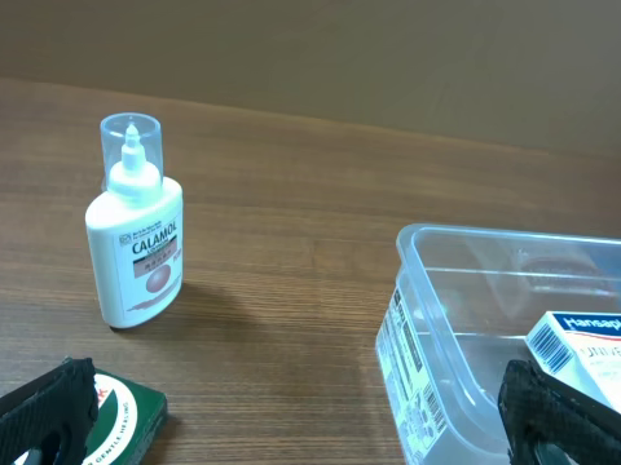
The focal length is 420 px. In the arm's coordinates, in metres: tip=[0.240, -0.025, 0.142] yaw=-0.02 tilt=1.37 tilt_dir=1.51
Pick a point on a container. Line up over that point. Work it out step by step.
Container: at (417, 349)
Spot straight below the gripper: below the image
Error right in the image ≈ 0.076 m
Error up in the image ≈ 0.081 m
Image right, in the arm's axes = (cos(yaw), sin(yaw)) = (cos(-0.02), sin(-0.02)) = (1.000, -0.020)
Image up, in the arm's axes = (-sin(yaw), cos(yaw)) = (0.020, 1.000)
Move = error right · image right + error up · image up = 0.076 · (1.000, -0.020) + 0.081 · (0.020, 1.000) = (0.078, 0.079) m
New position = tip + move = (0.240, -0.025) + (0.078, 0.079) = (0.318, 0.054) m
Length of the move = √(0.078² + 0.079²) = 0.111 m
Already lined up (within 0.02 m)? 0.111 ≥ 0.02, so no
